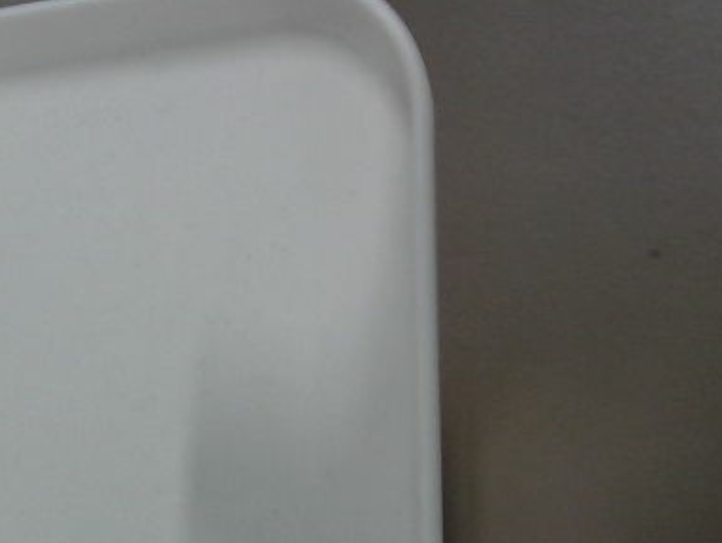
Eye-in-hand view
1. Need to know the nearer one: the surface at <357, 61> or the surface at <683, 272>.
The surface at <357, 61> is in front.
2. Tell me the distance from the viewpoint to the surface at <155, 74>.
The surface at <155, 74> sits about 0.21 m away.
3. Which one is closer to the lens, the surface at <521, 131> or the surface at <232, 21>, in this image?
The closer one is the surface at <232, 21>.
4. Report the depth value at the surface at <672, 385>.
I'd estimate 0.27 m.
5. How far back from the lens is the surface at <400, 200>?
Roughly 0.19 m from the viewpoint.
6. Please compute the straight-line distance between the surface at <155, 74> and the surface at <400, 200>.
0.07 m
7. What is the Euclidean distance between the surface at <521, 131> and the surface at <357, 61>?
Just about 0.11 m.
